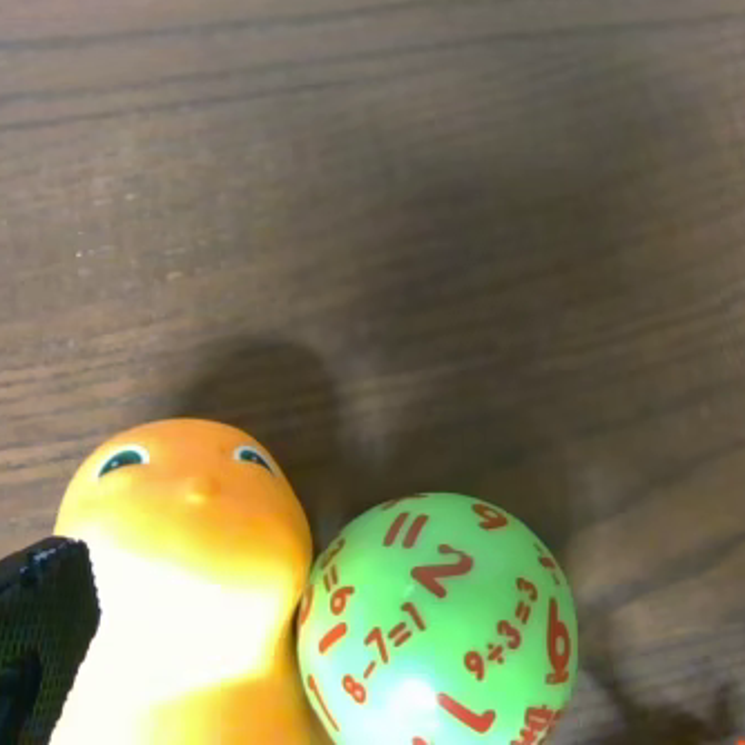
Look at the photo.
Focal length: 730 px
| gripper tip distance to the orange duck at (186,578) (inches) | 3 |
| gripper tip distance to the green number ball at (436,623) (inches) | 2 |
